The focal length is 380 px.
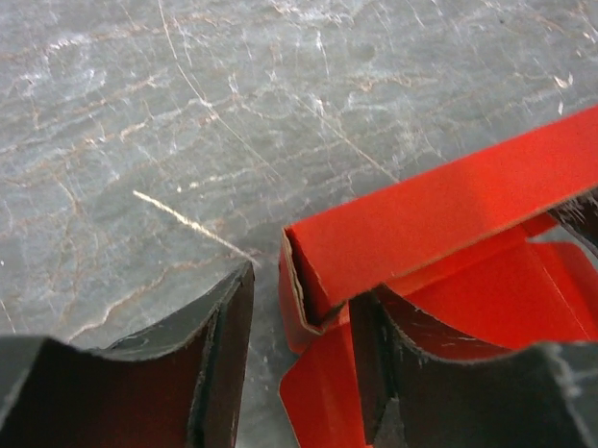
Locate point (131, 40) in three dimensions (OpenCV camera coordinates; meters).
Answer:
(-0.090, -0.098, 0.202)

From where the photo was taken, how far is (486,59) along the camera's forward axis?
21.4 centimetres

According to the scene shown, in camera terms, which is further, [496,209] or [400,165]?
[400,165]

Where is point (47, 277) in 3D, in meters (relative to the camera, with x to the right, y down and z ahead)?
(-0.110, 0.023, 0.166)

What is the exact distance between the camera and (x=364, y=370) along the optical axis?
111mm

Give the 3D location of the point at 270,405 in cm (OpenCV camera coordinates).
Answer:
(-1.2, 7.6, 15.7)

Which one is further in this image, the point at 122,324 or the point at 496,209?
the point at 122,324

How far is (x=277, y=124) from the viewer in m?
0.193

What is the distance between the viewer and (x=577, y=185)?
0.355 feet

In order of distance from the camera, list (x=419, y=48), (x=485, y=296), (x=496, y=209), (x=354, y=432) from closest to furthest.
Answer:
(x=496, y=209)
(x=354, y=432)
(x=485, y=296)
(x=419, y=48)

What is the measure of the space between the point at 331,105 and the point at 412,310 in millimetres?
133

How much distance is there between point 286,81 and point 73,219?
125 millimetres

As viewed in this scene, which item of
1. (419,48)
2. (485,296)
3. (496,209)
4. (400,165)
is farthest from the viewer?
(419,48)

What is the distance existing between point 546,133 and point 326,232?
0.255 feet

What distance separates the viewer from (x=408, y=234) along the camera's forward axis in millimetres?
104

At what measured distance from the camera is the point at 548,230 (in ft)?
0.607

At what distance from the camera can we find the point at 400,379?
0.070 meters

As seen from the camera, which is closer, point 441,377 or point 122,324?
point 441,377

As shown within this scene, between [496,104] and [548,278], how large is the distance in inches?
3.84

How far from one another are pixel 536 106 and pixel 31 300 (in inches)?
10.69

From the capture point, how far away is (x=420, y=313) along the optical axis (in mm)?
95

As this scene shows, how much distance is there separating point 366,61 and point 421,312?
0.159 m

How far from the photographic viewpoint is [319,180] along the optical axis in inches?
7.33
